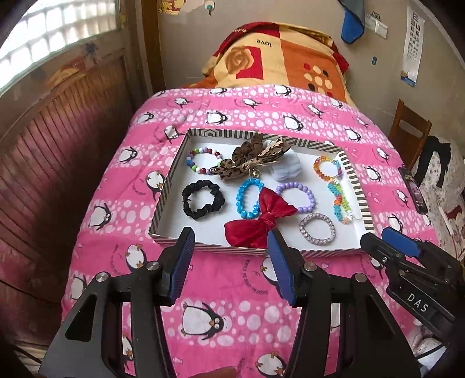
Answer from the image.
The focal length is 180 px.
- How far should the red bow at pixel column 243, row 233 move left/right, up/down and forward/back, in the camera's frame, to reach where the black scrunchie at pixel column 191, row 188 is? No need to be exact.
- 0.08 m left, then 0.06 m up, then 0.05 m forward.
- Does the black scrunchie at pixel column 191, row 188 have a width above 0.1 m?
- No.
